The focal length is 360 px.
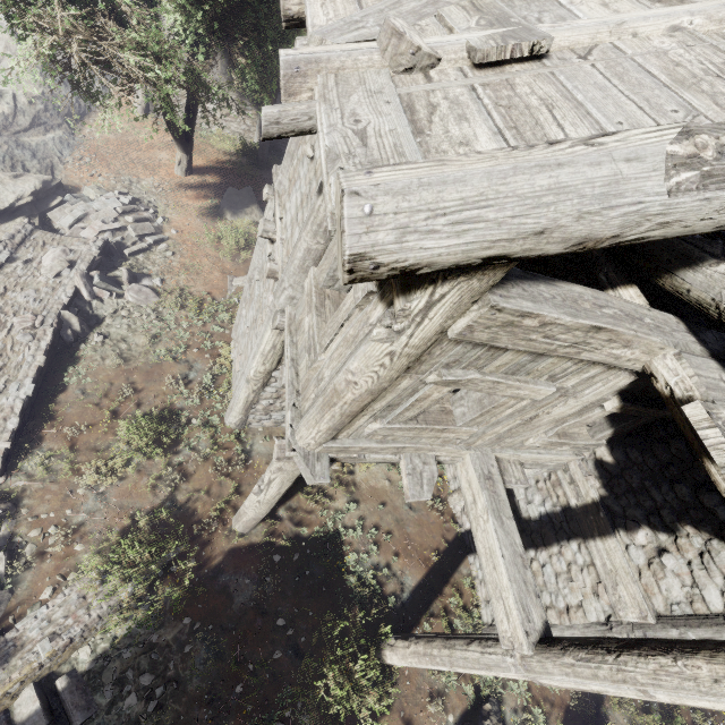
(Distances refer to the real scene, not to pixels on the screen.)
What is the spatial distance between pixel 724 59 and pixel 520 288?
236 centimetres

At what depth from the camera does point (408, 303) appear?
2363mm

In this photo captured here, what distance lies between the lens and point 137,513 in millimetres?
6773

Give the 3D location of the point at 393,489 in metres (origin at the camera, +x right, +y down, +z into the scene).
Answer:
(0.73, 3.00, 8.54)

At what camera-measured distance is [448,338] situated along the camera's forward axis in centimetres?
263

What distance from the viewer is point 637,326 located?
287 centimetres

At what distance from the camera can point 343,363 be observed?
3.33m

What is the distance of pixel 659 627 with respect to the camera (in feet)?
15.5

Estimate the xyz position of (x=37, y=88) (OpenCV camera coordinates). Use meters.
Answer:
(-12.29, -10.36, 13.73)

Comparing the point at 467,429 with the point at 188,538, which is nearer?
the point at 467,429

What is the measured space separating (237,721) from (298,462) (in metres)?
4.87

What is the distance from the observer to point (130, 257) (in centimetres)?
1121

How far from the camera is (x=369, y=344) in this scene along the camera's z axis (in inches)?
111

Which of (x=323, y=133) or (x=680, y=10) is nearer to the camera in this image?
(x=323, y=133)

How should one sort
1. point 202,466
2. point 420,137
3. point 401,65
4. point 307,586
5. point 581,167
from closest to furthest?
point 581,167
point 420,137
point 401,65
point 307,586
point 202,466

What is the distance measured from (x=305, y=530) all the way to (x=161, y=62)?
10.0m

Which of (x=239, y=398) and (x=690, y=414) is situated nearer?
(x=690, y=414)

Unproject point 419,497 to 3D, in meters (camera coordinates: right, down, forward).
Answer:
(0.73, 1.72, 4.60)

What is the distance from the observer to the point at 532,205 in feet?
5.46

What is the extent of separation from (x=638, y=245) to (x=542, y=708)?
845 cm

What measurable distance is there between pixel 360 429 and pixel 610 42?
4.13 m

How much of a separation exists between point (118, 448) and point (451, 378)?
308 inches

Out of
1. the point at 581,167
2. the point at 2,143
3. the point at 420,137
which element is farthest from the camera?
the point at 2,143
